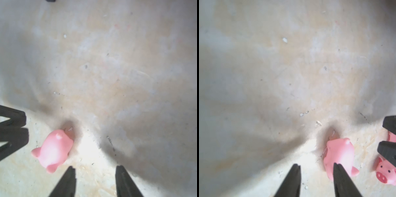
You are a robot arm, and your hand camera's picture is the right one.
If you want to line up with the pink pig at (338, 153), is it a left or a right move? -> Right
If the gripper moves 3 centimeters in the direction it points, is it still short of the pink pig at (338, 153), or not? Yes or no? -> No
